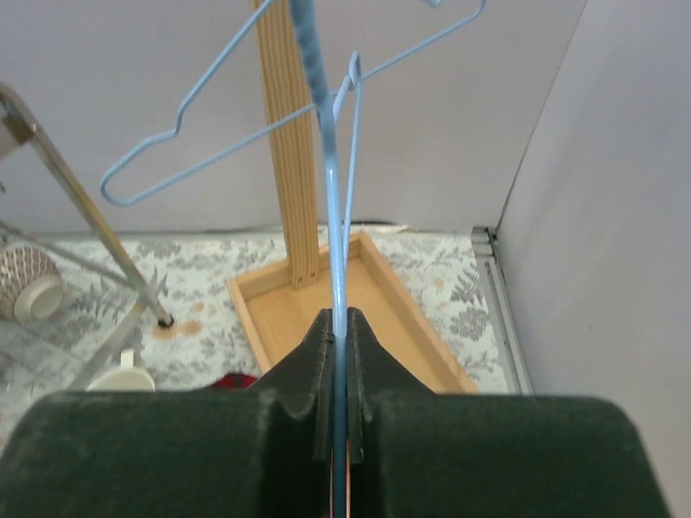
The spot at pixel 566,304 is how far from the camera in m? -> 0.534 m
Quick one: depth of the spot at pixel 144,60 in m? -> 0.557 m
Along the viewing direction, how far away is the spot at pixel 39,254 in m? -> 0.592 m
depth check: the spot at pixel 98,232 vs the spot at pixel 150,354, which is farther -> The spot at pixel 150,354
